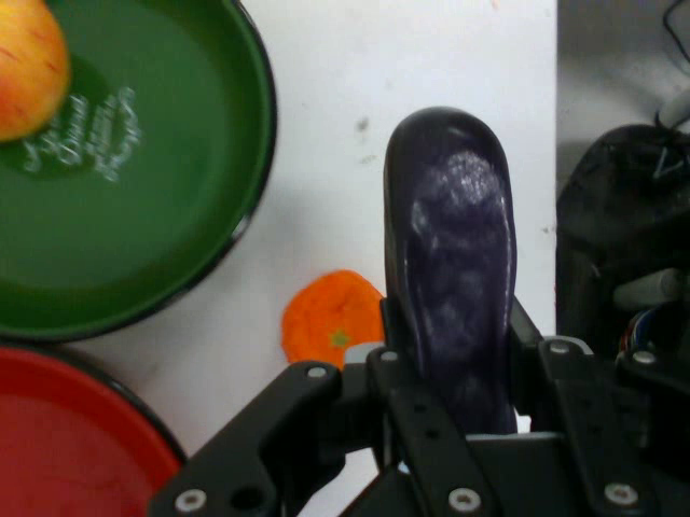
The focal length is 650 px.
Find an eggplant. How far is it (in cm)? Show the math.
Pixel: (454, 290)
Endpoints: (386, 272), (515, 270)
Apparent size = sqrt((515 - 386)**2 + (272 - 270)**2) = 129 px
Real size ~ 3.5 cm
Depth = focal length * real size / apparent size = 650 * 3.5 / 129 = 17.6 cm
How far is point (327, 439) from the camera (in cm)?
14.4
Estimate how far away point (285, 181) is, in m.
0.355
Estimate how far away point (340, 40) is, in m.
0.368
